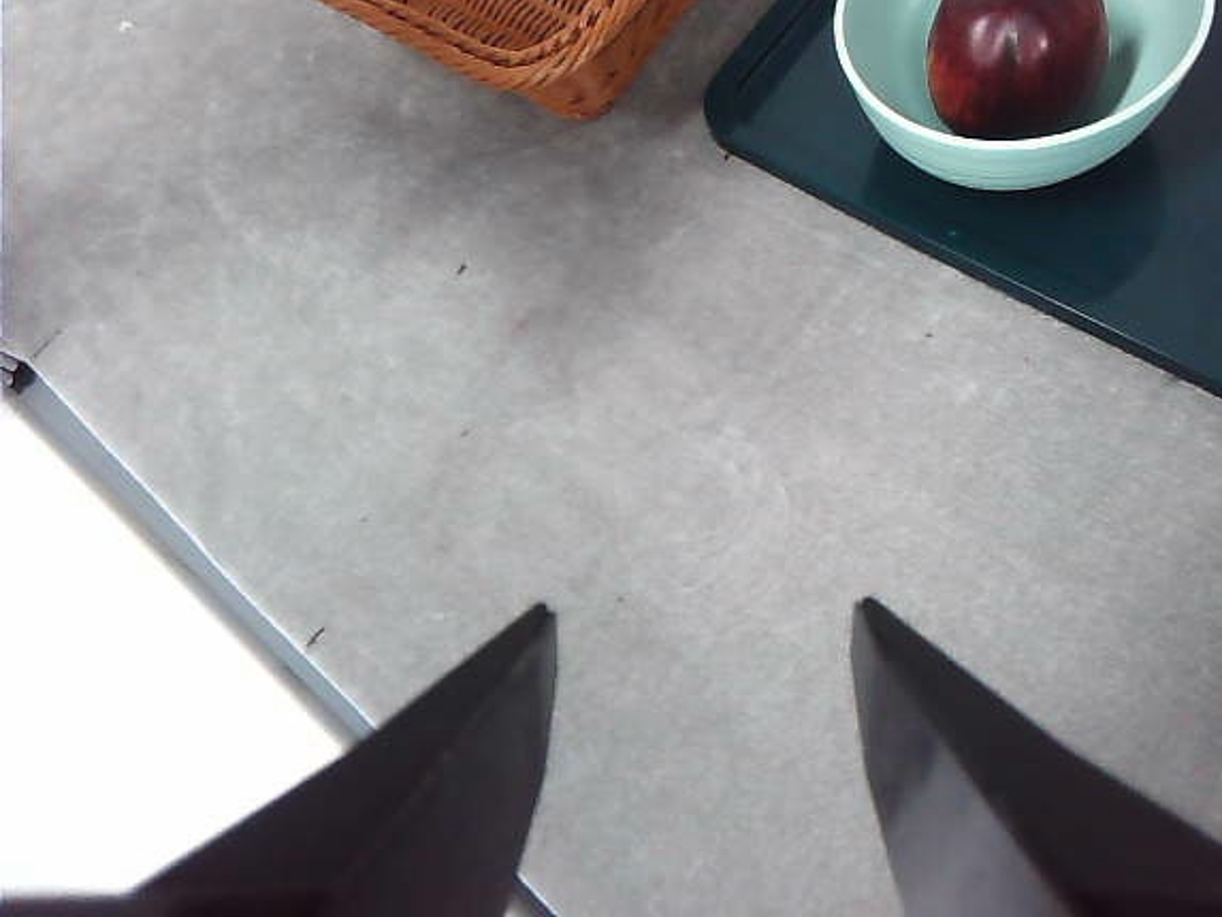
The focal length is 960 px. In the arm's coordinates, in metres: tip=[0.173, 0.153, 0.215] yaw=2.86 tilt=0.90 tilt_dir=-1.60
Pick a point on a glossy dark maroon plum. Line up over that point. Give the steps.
Glossy dark maroon plum: pixel (1016, 45)
Spot straight below the gripper: (885, 799)
Error right in the picture ≈ 0.068 m
Error up in the picture ≈ 0.224 m
Picture right, in the arm's axes = (cos(yaw), sin(yaw)) = (cos(2.86), sin(2.86)) = (-0.961, 0.278)
Picture up, in the arm's axes = (-sin(yaw), cos(yaw)) = (-0.278, -0.961)
Move = error right × picture right + error up × picture up = 0.068 × (-0.961, 0.278) + 0.224 × (-0.278, -0.961) = (-0.128, -0.196) m
Goal = tip + move = (0.173, 0.153) + (-0.128, -0.196) = (0.045, -0.043) m
Distance to move = √((-0.128)² + (-0.196)²) = 0.234 m
Lined up before the move (within 0.02 m)? 0.234 ≥ 0.02, so no
